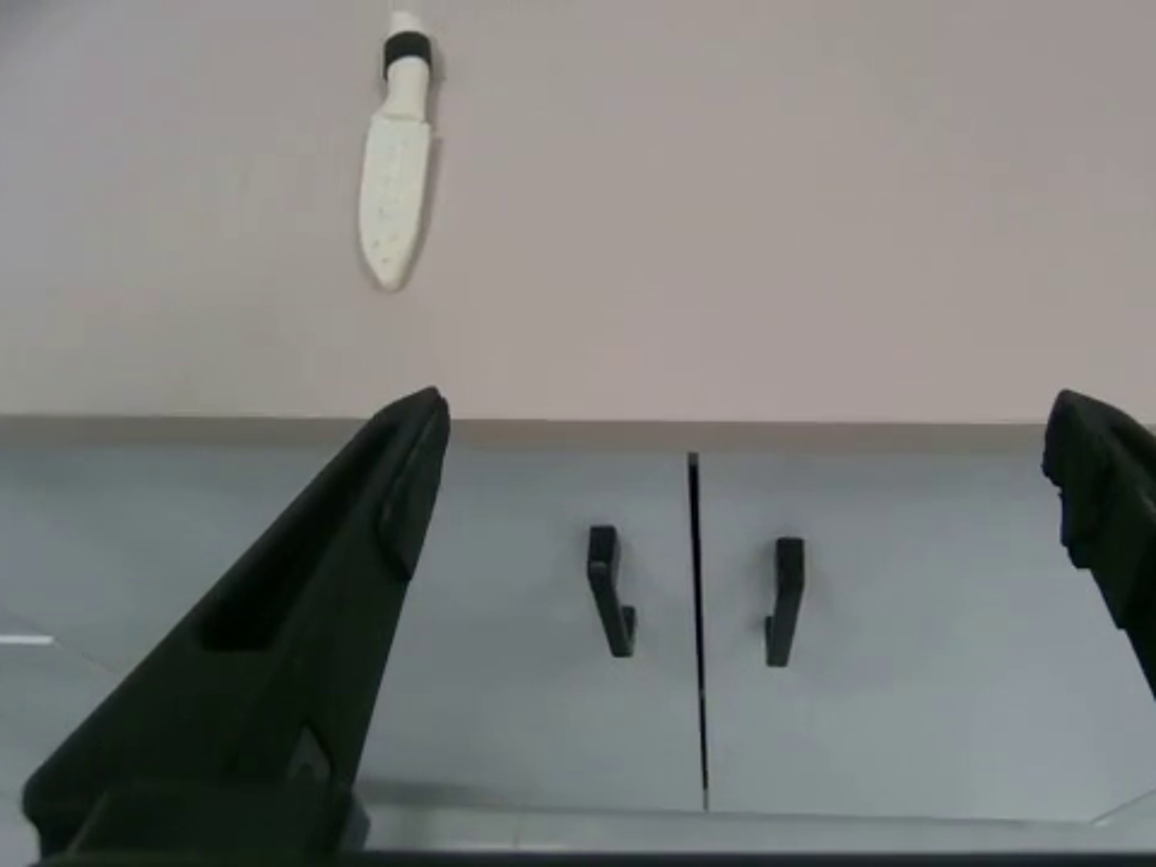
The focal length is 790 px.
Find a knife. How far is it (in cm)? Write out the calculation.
Position in the image: (396, 167)
Endpoints: (365, 147), (432, 154)
Apparent span = sqrt((432 - 365)**2 + (154 - 147)**2) = 67 px
Actual span ~ 3.1 cm
Distance from the camera = focal length * actual span / apparent span = 790 * 3.1 / 67 = 36.6 cm
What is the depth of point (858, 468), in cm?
30.8
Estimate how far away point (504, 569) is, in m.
0.392
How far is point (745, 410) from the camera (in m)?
0.266
